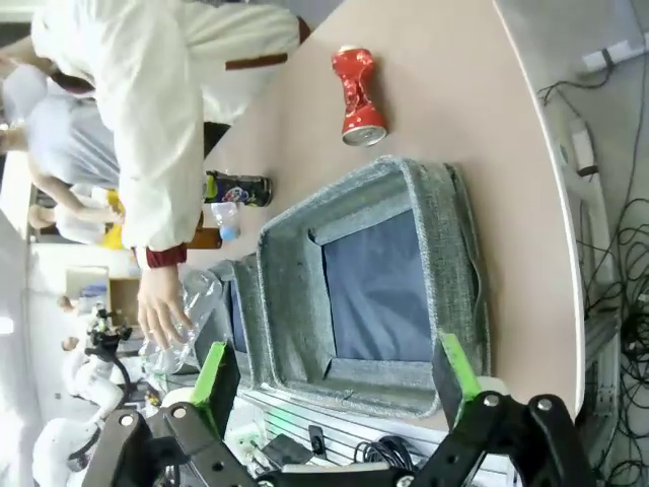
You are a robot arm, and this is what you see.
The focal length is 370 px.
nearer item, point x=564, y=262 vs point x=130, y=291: point x=564, y=262
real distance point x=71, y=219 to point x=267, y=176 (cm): 195.3
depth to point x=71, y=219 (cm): 194.1
